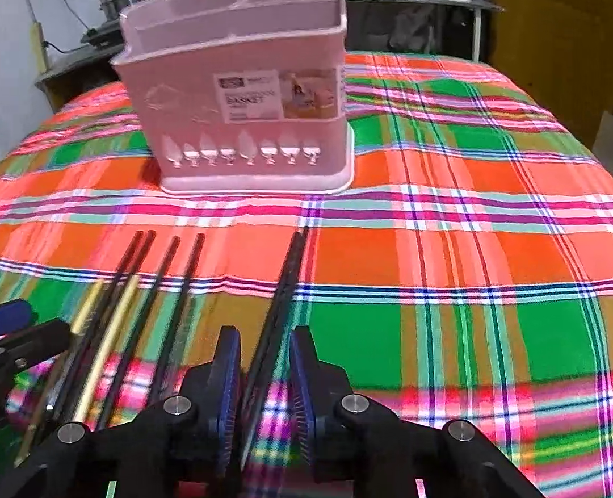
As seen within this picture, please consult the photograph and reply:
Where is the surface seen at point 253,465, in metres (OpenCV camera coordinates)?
(-0.019, 0.087, 0.120)

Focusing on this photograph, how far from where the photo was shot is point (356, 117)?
293 mm

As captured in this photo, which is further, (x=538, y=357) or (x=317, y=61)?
(x=317, y=61)

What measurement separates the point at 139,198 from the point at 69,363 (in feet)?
0.447

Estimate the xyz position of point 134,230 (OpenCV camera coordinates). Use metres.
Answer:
(-0.118, -0.013, 0.221)

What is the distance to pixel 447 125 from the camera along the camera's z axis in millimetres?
281

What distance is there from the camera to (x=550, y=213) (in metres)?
0.199

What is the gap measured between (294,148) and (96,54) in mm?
1268

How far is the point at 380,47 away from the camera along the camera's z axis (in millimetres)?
1334

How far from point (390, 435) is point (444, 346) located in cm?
9.3

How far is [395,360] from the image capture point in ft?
0.486

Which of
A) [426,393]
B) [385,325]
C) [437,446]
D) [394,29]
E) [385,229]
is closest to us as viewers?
[437,446]

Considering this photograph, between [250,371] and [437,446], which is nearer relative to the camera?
[437,446]

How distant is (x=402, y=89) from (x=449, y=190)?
6.63 inches

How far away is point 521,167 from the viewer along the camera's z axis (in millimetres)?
235

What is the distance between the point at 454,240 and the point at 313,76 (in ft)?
0.400

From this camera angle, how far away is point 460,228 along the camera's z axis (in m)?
0.198

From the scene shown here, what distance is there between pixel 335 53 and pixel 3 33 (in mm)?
1448

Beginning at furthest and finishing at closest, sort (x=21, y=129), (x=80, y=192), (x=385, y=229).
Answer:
1. (x=21, y=129)
2. (x=80, y=192)
3. (x=385, y=229)

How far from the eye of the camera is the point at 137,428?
0.066 m

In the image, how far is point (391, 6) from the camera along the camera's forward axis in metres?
1.203

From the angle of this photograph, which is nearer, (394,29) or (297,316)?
(297,316)

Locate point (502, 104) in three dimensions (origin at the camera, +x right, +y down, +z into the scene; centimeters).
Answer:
(21.4, -15.1, 30.8)
